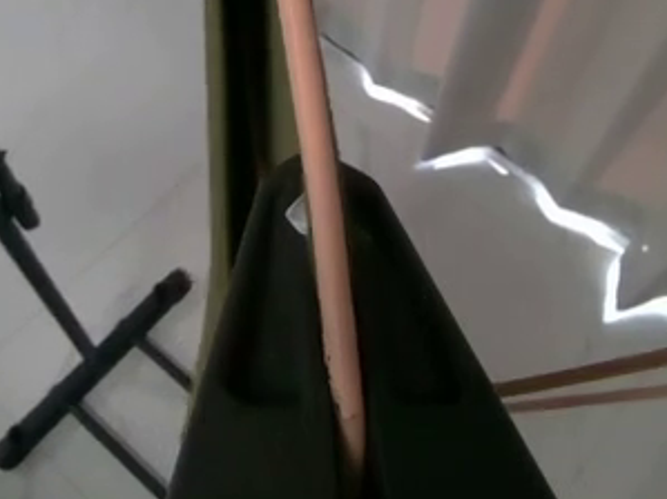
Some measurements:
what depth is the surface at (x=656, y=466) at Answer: Around 1.15 m.
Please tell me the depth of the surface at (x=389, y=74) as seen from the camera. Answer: Around 1.37 m.
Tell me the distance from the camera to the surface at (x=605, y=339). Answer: Around 1.24 m.
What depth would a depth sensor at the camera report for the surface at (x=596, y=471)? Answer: Around 1.14 m.
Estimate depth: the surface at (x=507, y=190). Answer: Around 1.36 m.
